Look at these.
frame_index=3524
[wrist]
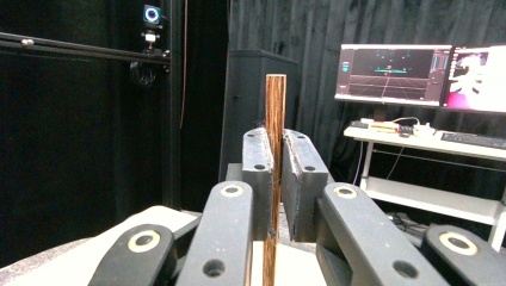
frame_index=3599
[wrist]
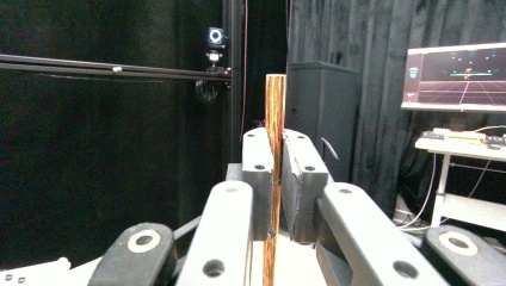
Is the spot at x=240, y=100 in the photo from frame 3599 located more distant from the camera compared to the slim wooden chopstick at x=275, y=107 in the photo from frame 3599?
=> yes
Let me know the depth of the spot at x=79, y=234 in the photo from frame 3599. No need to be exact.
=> 1.0 m
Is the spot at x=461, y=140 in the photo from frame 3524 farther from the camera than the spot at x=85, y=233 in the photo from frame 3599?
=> yes
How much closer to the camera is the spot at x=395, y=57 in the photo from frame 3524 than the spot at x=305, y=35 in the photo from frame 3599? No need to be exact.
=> 0.6 m
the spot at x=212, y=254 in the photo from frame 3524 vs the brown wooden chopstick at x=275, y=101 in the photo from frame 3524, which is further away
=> the brown wooden chopstick at x=275, y=101 in the photo from frame 3524
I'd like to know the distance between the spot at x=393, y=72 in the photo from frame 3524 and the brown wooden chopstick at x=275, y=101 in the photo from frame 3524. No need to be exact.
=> 1.7 m
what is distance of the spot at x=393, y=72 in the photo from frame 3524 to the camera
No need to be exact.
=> 1.6 m
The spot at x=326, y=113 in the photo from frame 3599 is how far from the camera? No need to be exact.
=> 1.5 m
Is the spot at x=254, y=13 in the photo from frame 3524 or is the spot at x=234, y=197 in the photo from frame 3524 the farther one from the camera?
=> the spot at x=254, y=13 in the photo from frame 3524
